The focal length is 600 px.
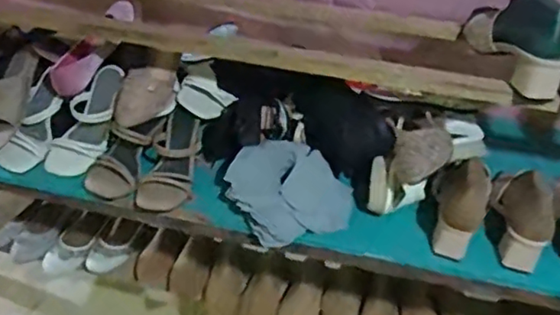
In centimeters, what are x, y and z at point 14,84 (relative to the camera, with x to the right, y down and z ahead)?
(-47.5, -13.0, 101.8)

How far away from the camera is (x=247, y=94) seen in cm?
106.9

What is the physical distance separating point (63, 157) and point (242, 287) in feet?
1.749

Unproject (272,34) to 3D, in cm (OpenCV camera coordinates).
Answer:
(-1.8, -25.2, 122.7)

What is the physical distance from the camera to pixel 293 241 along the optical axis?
969 mm

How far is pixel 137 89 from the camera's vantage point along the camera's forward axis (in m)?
1.008

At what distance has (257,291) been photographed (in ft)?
4.533

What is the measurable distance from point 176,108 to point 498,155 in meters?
0.629

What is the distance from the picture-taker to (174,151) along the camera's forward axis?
1031 mm

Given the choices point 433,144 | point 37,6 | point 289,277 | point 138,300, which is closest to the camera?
point 433,144

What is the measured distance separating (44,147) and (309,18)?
568 millimetres

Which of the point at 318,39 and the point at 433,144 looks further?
the point at 318,39

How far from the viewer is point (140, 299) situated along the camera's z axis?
1.590 meters

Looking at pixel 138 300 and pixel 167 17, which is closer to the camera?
pixel 167 17

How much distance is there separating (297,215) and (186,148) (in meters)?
0.226

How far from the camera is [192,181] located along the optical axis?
103.8 centimetres

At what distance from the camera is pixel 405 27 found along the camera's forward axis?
112.7 centimetres

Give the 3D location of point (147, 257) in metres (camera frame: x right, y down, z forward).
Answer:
(-0.302, 0.226, 1.357)

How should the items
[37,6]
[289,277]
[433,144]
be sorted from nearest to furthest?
[433,144] → [37,6] → [289,277]

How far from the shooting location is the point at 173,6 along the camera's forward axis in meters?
1.278

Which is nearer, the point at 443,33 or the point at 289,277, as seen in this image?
the point at 443,33

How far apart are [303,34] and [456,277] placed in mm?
521

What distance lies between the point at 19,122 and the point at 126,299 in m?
0.720
